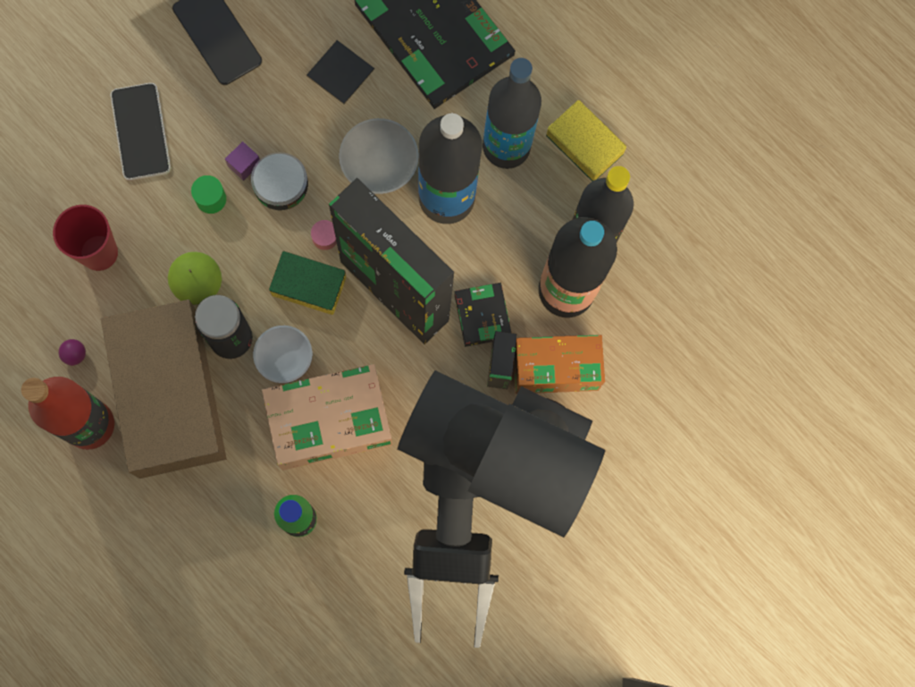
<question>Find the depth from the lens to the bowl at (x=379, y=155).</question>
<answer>2.11 meters</answer>
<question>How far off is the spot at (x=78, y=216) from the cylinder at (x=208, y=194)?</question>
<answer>0.19 meters</answer>
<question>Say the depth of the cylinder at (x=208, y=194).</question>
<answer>2.05 meters</answer>
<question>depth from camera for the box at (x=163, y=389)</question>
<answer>1.94 meters</answer>
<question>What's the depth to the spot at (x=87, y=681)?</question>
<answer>1.94 meters</answer>
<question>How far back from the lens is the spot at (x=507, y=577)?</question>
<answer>1.99 meters</answer>
